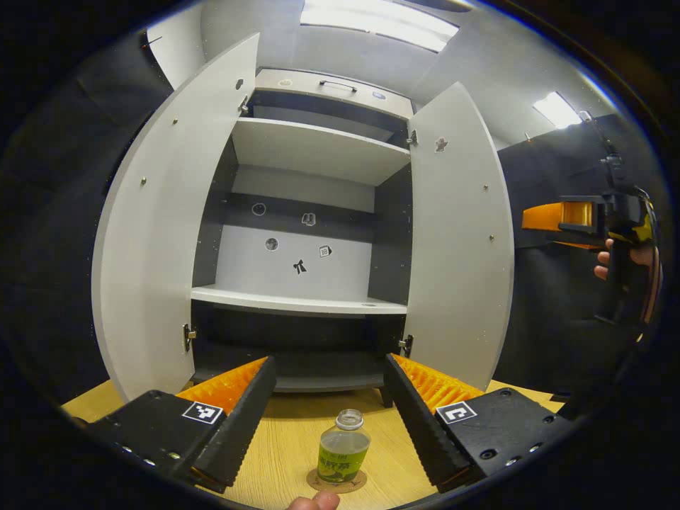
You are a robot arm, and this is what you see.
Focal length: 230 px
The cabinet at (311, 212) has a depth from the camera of 28 in.
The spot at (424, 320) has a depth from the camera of 17 in.
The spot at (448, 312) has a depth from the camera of 14 in.
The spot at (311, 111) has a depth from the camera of 22 in.
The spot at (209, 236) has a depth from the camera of 19 in.
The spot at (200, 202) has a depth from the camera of 13 in.
